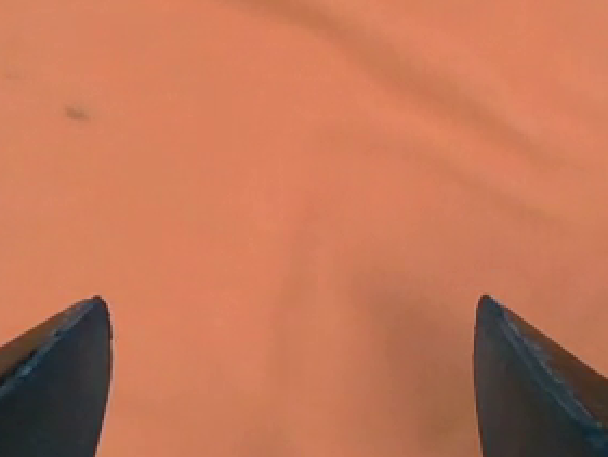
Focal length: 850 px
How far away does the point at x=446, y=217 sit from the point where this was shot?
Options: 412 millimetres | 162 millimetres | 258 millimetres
258 millimetres
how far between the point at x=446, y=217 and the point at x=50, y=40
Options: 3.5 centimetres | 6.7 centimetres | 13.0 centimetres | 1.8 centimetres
13.0 centimetres
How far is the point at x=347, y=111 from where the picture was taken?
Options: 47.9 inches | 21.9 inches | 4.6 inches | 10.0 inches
10.0 inches
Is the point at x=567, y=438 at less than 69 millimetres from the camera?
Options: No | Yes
No
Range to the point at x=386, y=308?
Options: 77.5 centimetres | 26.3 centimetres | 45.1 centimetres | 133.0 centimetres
26.3 centimetres
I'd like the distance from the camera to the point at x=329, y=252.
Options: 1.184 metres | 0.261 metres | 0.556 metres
0.261 metres
